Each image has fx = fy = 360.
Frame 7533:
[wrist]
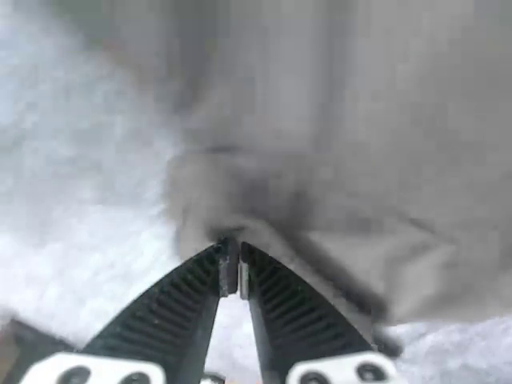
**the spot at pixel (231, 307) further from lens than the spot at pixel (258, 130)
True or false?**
true

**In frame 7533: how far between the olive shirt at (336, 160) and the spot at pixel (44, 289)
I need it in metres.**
0.166 metres

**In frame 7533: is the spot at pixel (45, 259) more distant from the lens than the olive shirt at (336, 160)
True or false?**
true

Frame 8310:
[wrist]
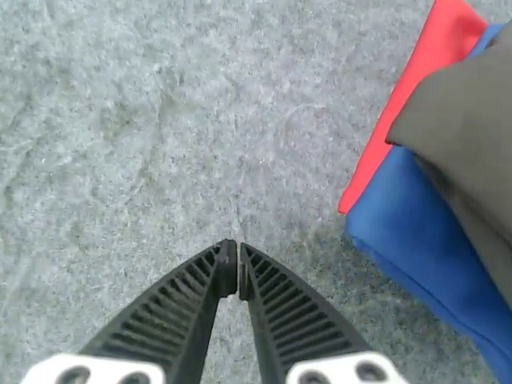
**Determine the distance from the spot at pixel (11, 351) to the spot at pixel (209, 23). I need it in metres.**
0.213 metres

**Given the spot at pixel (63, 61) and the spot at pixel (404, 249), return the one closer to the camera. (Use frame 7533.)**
the spot at pixel (63, 61)

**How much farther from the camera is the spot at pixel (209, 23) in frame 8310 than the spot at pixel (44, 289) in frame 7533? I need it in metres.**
0.039 metres

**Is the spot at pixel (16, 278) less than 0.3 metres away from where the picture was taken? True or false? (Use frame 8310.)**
true

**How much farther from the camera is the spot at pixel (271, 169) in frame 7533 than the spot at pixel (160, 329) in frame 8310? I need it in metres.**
0.041 metres

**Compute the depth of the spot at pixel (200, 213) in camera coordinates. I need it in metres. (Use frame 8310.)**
0.200 metres

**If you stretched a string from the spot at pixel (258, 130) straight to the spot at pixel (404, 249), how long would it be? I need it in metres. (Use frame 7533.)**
0.080 metres

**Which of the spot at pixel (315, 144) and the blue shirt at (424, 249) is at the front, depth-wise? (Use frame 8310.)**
the blue shirt at (424, 249)

